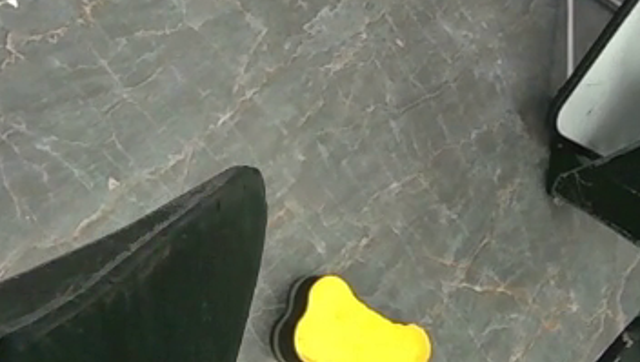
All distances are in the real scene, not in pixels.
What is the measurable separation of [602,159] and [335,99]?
0.160m

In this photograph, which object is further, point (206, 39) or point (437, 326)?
point (437, 326)

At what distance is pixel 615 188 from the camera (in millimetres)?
420

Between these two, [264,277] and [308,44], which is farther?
[308,44]

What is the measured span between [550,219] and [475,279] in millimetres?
76

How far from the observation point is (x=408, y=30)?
421 mm

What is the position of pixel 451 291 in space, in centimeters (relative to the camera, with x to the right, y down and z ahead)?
(6.9, 5.7, 41.1)

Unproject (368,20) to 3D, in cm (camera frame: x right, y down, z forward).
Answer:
(2.5, -8.3, 40.6)

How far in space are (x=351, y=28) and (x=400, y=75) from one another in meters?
0.038

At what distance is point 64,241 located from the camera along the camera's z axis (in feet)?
1.010

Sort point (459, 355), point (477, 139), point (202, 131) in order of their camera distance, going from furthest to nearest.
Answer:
point (477, 139), point (459, 355), point (202, 131)

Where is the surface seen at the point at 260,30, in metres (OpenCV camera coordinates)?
(-0.026, -0.069, 0.367)

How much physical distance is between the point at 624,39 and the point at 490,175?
0.110 metres

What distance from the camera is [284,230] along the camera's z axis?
36.0 cm

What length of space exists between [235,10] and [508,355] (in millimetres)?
230

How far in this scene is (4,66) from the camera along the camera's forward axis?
0.995 ft

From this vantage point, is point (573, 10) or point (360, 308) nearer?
point (360, 308)

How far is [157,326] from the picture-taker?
0.364 ft

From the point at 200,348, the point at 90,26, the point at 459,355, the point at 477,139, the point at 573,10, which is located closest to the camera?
the point at 200,348

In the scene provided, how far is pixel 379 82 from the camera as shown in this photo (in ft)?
1.326

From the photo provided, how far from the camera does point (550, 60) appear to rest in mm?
493

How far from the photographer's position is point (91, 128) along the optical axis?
31.8cm

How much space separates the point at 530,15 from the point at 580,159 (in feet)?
0.326
